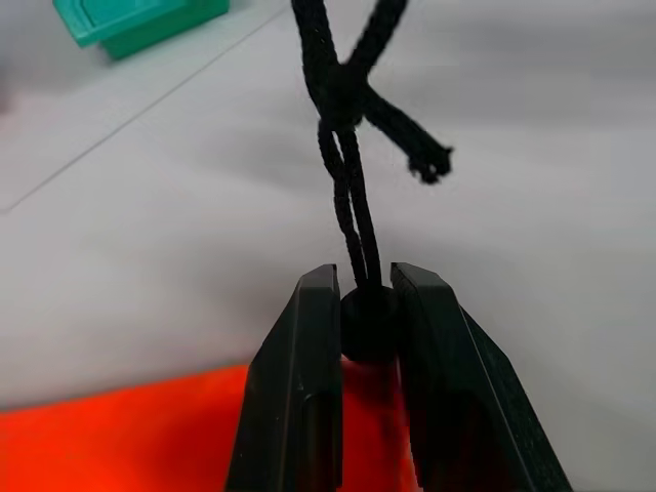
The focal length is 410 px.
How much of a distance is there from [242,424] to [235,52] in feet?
0.93

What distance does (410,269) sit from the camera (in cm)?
9.2

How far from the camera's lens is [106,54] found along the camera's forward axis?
32.8 centimetres

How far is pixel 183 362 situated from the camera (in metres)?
0.14

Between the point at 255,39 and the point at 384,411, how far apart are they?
28.1cm

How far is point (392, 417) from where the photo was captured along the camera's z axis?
9.2 cm

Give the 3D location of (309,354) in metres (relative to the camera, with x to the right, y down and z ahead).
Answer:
(-0.003, 0.017, 0.065)

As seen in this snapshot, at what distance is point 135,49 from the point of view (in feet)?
0.99

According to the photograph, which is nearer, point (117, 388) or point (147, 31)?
point (117, 388)

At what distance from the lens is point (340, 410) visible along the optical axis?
0.06 metres

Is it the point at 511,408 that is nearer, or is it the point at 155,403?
the point at 511,408

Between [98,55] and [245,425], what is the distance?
1.224ft

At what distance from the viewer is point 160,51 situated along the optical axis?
1.018ft

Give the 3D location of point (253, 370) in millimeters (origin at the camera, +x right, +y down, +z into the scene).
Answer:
(-12, 20, 67)

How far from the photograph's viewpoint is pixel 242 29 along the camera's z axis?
30.5cm

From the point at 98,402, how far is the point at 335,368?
0.351 ft

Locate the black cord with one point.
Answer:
(347, 154)

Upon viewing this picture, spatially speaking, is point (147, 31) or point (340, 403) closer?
point (340, 403)
